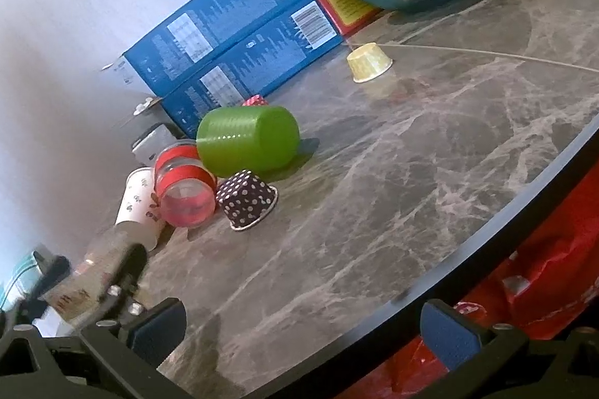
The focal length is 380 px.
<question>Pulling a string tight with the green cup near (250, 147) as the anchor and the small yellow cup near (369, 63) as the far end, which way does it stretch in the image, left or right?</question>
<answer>right</answer>
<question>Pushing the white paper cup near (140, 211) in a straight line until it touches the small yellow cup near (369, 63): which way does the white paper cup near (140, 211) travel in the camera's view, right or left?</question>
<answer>right</answer>
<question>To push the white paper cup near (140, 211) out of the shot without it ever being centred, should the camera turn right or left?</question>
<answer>right</answer>
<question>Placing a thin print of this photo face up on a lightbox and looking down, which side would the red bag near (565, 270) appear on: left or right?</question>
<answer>right</answer>
